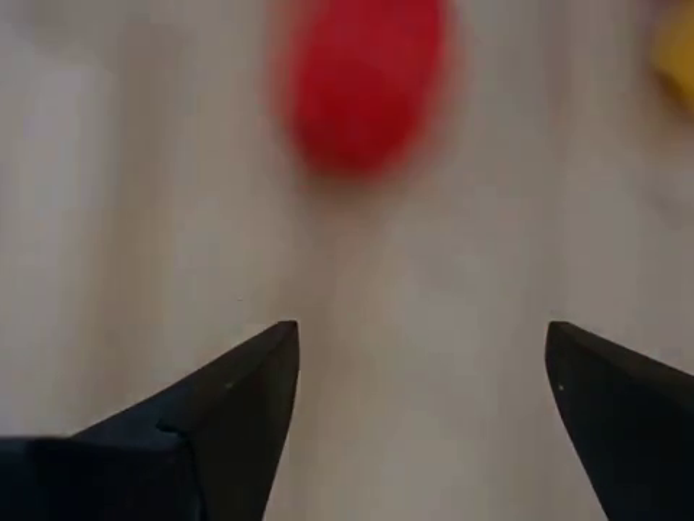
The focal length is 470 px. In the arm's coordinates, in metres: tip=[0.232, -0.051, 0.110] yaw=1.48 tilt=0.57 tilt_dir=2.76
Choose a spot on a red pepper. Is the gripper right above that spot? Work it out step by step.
Red pepper: pixel (359, 80)
Going straight down, the gripper lands at: (364, 352)
Gap right in the image ≈ -0.012 m
Gap up in the image ≈ 0.094 m
Image right, in the arm's axes = (cos(yaw), sin(yaw)) = (cos(1.48), sin(1.48)) = (0.091, 0.996)
Image up, in the arm's axes = (-sin(yaw), cos(yaw)) = (-0.996, 0.091)
Move = gap right × image right + gap up × image up = -0.012 × (0.091, 0.996) + 0.094 × (-0.996, 0.091) = (-0.095, -0.003) m
New position = tip + move = (0.232, -0.051) + (-0.095, -0.003) = (0.137, -0.054) m
Distance to move = √((-0.095)² + (-0.003)²) = 0.095 m
Lined up (within 0.02 m)? 0.095 ≥ 0.02, so no
